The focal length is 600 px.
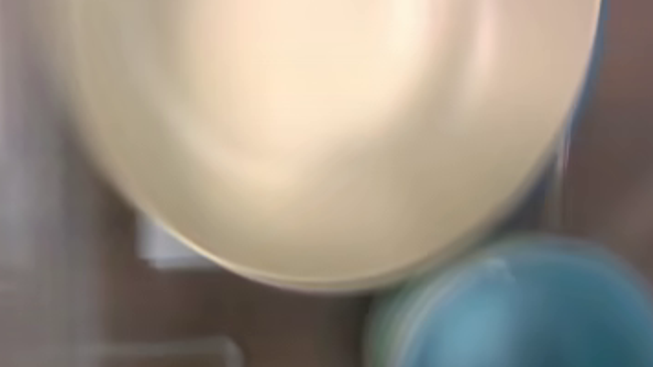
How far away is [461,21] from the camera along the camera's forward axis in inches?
10.62

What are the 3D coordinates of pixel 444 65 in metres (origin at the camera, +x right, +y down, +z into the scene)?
(0.050, -0.051, 0.273)

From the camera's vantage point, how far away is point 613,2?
1.079 ft

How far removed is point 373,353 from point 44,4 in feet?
0.694

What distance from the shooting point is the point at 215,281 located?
277mm

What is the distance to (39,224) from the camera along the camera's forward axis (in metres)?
0.255

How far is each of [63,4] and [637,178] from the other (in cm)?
30.1

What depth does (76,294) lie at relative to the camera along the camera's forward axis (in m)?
0.261

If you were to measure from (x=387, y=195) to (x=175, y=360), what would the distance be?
5.01 inches

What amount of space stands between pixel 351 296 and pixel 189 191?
0.358ft

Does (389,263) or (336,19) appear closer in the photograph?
(389,263)

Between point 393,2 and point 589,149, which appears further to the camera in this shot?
point 589,149

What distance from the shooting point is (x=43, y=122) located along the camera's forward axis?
0.833 feet

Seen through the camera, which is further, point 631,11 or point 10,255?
point 631,11

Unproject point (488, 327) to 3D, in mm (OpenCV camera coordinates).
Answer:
(62, 56, 235)

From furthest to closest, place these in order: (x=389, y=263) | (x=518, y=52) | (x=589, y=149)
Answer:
(x=589, y=149) → (x=518, y=52) → (x=389, y=263)

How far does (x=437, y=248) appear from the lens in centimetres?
24.1

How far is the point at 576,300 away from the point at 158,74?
18.7cm

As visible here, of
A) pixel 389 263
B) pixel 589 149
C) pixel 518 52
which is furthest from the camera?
pixel 589 149

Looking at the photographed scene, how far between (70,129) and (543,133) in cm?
20.0

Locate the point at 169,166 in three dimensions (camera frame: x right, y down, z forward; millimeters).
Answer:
(-61, -7, 227)

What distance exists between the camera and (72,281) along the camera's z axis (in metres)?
0.260

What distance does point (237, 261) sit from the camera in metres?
0.210
